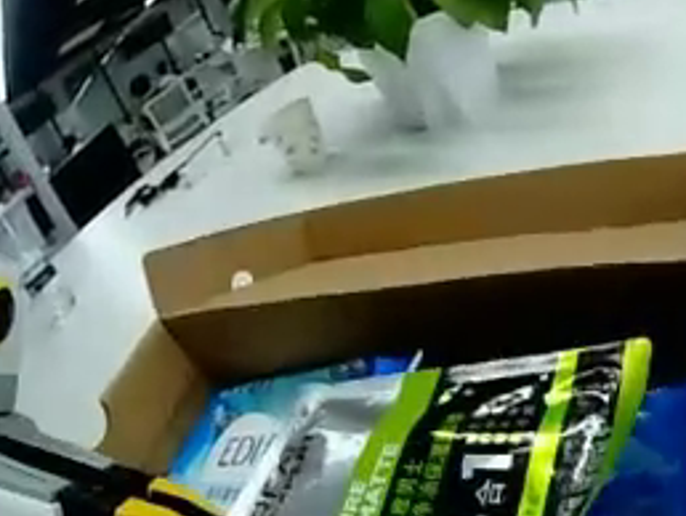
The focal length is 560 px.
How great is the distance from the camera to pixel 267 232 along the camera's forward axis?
1.324 feet

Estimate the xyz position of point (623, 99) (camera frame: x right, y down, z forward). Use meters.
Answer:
(0.259, -0.160, 0.479)

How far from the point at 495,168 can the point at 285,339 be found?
28.0cm

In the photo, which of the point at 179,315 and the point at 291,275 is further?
the point at 291,275

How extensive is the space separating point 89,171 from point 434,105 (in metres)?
2.299

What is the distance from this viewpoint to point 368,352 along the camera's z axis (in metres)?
0.244

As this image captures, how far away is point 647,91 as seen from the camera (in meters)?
0.471

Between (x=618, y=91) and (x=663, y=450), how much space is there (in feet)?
1.539

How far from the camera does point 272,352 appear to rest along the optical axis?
282mm

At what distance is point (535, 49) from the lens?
75.3 cm

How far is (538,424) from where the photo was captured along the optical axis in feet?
0.443

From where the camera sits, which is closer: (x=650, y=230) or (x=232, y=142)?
(x=650, y=230)

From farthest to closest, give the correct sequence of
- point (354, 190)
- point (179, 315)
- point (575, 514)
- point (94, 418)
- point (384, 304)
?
point (354, 190) → point (94, 418) → point (179, 315) → point (384, 304) → point (575, 514)

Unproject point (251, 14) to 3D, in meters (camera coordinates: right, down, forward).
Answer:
(-0.116, -0.262, 0.577)

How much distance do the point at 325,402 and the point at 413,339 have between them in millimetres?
50

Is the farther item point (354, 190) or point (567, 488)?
point (354, 190)

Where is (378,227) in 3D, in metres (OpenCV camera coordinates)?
(0.025, -0.021, 0.396)

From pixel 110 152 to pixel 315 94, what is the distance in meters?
1.785

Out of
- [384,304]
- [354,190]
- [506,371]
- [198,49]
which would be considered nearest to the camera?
[506,371]

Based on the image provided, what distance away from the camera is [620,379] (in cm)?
13.1

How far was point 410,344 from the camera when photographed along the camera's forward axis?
8.93 inches

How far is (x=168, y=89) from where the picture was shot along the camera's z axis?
4.789 metres

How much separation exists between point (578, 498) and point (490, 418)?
3.7cm
